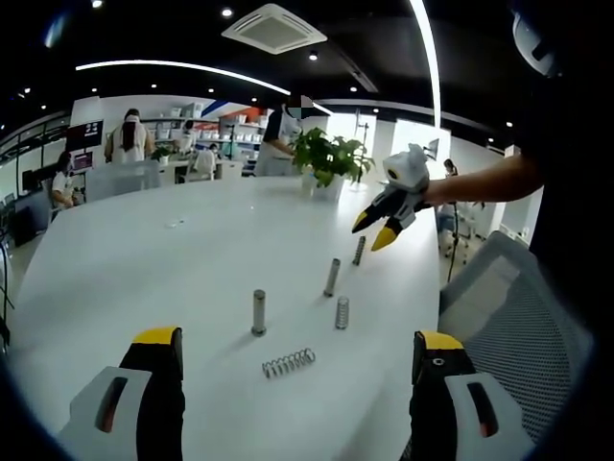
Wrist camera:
| camera-to-potted plant near (331,158) distance | 83 cm |
| the surface at (308,234)/the surface at (247,254) closer to camera | the surface at (247,254) |
| the surface at (399,108) depth value | 397 cm |
| deeper of the surface at (193,180) and the surface at (141,316) | the surface at (193,180) |
| the surface at (419,325) z-depth | 24 cm |
